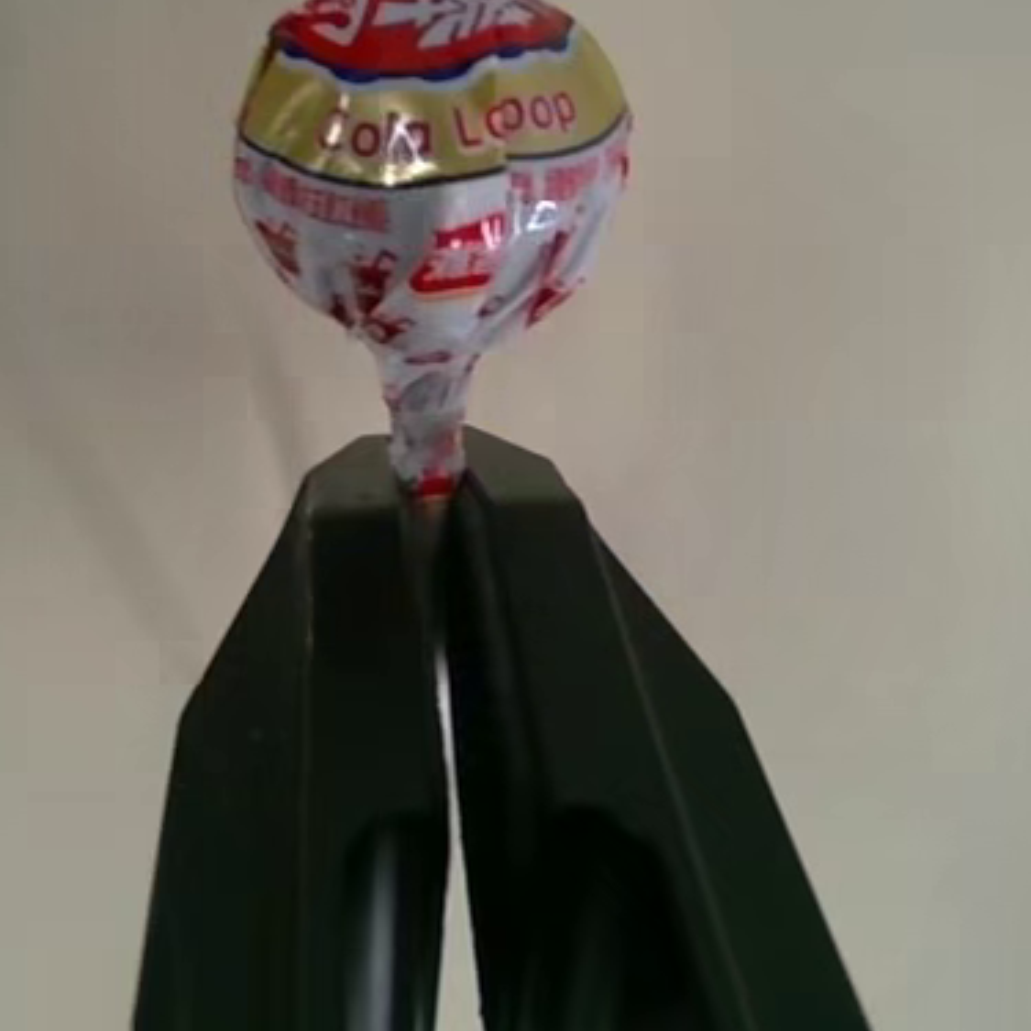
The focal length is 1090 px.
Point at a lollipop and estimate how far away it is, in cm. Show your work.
Location: (433, 171)
Opposite edges: (246, 89), (564, 297)
Size in the image = sqrt((564 - 246)^2 + (297 - 89)^2) = 380 px
True size: about 2.8 cm
Distance = focal length * true size / size in the image = 1090 * 2.8 / 380 = 8.0 cm
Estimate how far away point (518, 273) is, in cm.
7.7
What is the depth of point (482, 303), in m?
0.077
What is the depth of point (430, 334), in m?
0.078
